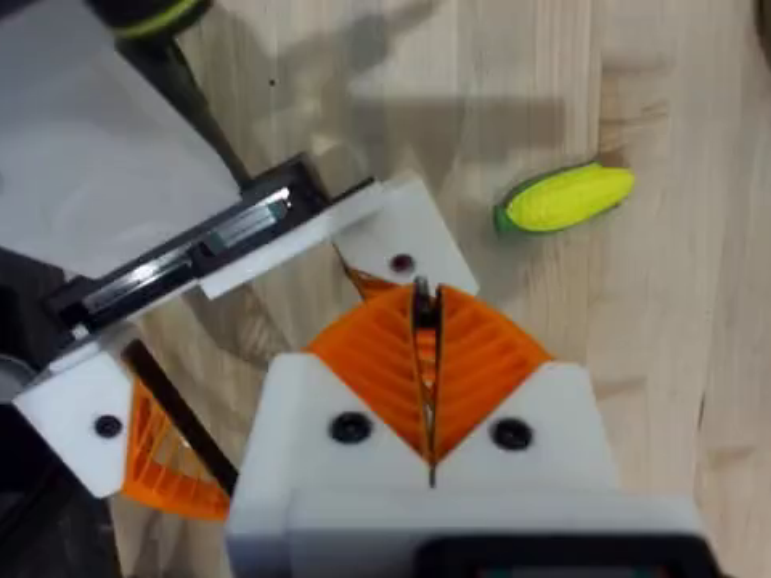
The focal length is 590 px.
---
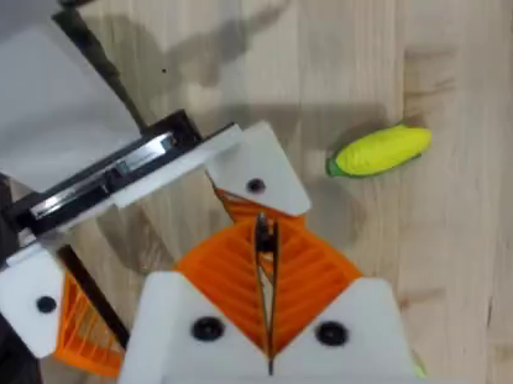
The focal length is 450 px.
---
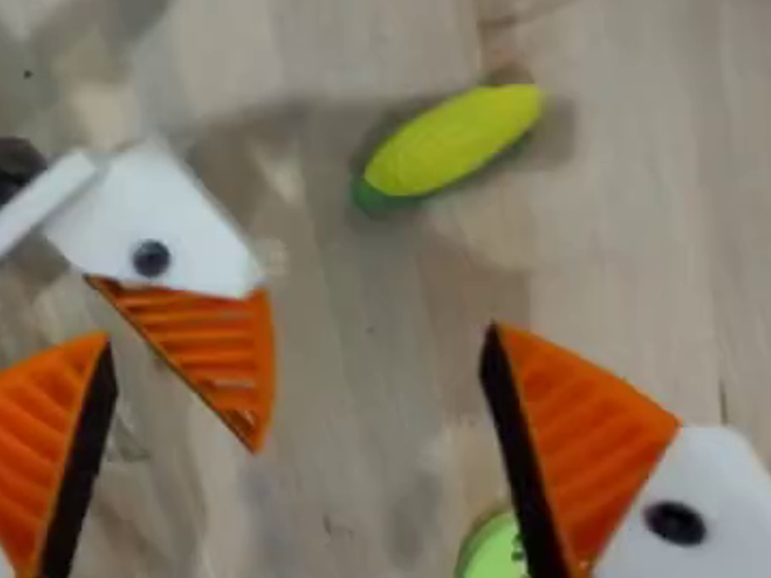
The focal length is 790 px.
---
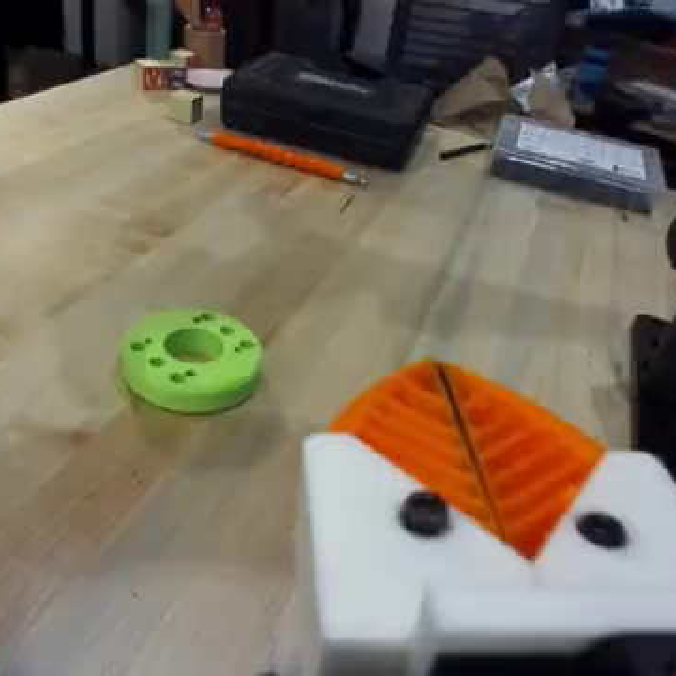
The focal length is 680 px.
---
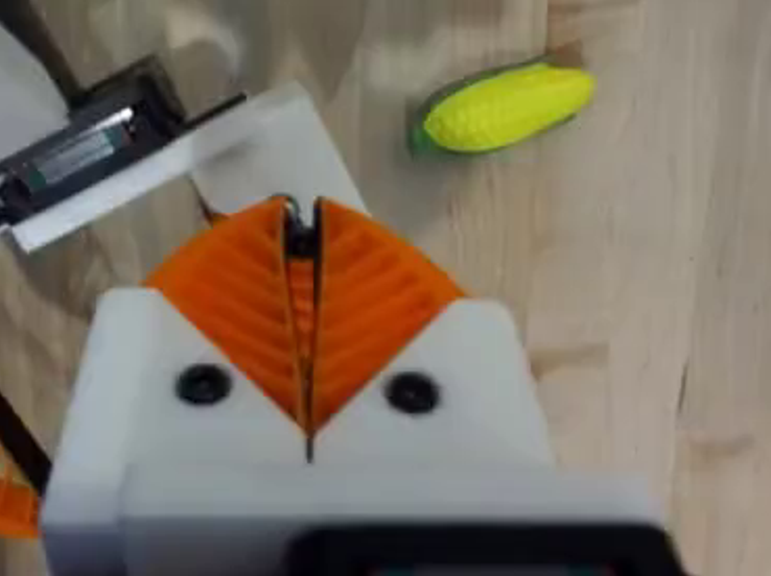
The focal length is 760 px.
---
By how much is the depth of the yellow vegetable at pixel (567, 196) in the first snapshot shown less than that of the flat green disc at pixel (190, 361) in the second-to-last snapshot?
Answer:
80 millimeters
